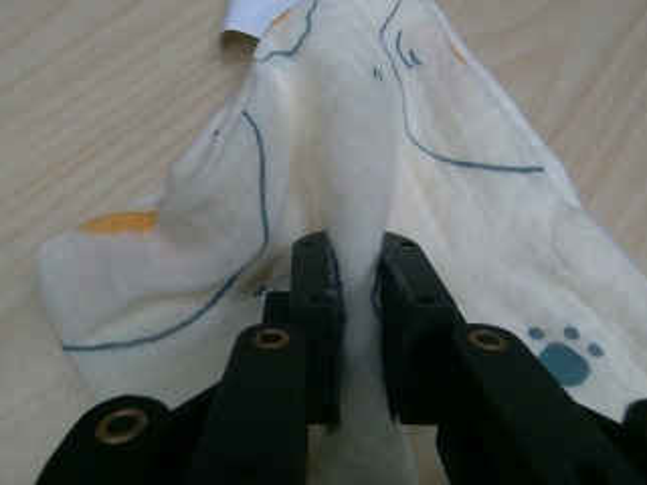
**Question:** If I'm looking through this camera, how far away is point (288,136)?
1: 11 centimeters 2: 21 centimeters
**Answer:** 1

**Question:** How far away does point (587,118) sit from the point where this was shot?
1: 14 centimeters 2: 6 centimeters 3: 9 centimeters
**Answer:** 1

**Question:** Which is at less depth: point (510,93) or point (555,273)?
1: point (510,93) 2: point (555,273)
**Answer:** 2

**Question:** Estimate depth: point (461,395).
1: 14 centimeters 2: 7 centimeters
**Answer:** 2

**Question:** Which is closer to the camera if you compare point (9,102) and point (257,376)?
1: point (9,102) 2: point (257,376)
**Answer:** 2

